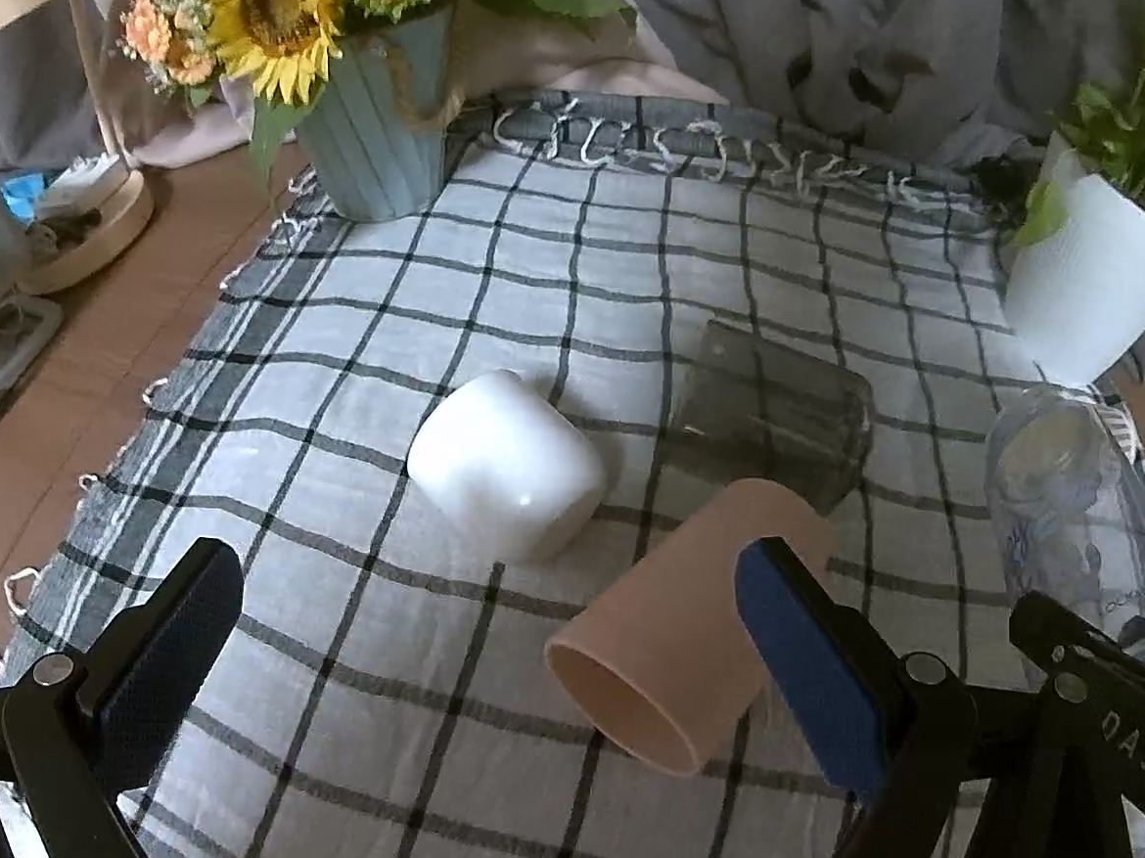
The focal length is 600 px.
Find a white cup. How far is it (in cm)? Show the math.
Position in the image: (503, 465)
Endpoints: (453, 524), (561, 416)
Span in pixels = sqrt((561 - 453)^2 + (524 - 416)^2) = 153 px
True span ≈ 6.4 cm
Distance from the camera = focal length * true span / span in pixels = 600 * 6.4 / 153 = 25.1 cm
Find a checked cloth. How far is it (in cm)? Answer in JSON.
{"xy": [378, 791], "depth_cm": 19.8}
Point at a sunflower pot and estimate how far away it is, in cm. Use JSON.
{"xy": [373, 138], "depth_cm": 39.4}
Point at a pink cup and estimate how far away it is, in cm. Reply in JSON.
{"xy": [661, 663], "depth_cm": 16.5}
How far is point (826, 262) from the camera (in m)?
0.383
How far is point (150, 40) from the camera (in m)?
0.265
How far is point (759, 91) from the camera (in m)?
0.427
